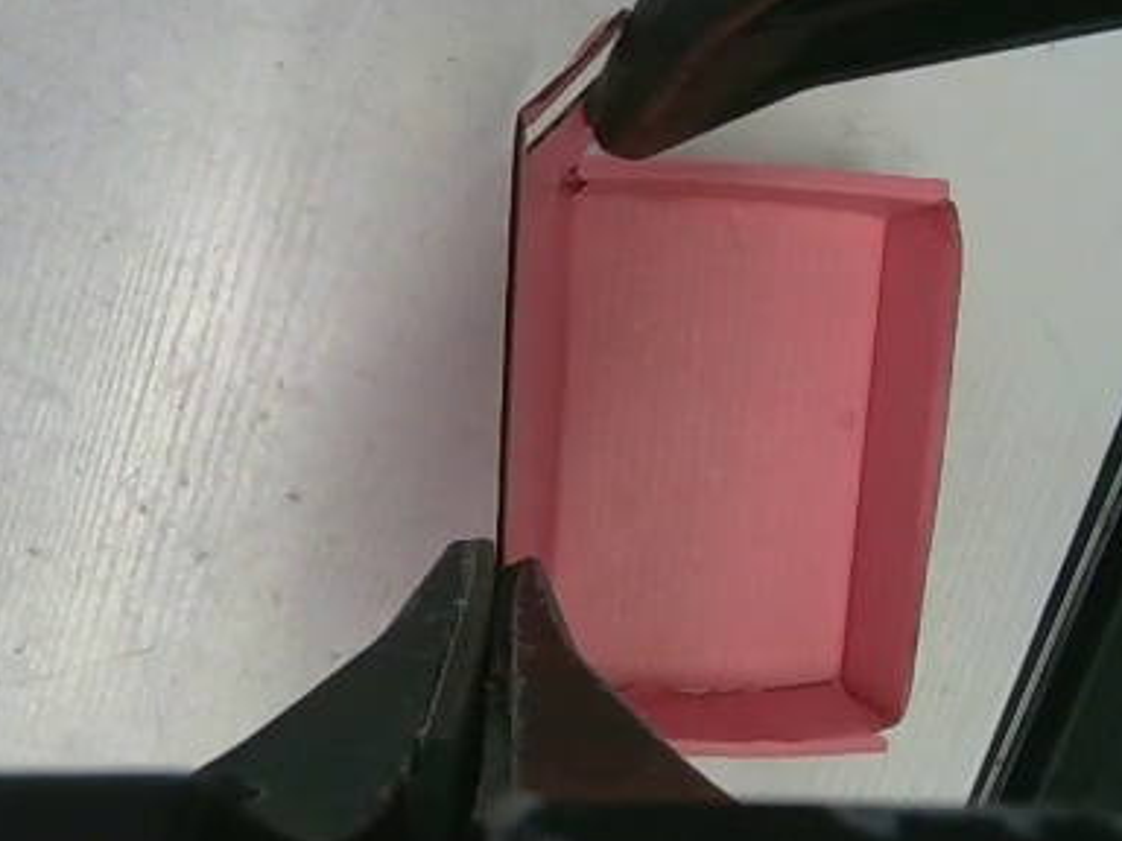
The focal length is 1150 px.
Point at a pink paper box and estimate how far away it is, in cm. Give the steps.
Location: (731, 334)
Opposite edges: (507, 382), (944, 416)
Size in pixels = √((944 - 507)² + (416 - 382)²) = 438 px
Physical size ≈ 10.2 cm
Depth = focal length × physical size / size in pixels = 1150 × 10.2 / 438 = 26.8 cm
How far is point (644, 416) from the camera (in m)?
0.267
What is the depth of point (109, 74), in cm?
24.9
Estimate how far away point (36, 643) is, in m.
0.262
